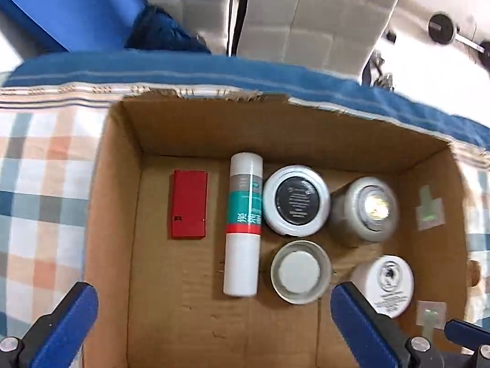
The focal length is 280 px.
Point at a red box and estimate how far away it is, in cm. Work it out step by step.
Position in the image: (189, 184)
Endpoints: (187, 238), (189, 170)
Size in pixels = √((189 − 187)² + (238 − 170)²) = 68 px
True size ≈ 7.3 cm
Depth = focal length × true size / size in pixels = 280 × 7.3 / 68 = 30.1 cm
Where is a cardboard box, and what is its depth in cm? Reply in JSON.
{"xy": [187, 362], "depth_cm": 26.3}
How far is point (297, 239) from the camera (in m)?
0.296
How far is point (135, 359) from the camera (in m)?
0.259
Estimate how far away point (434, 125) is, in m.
0.349
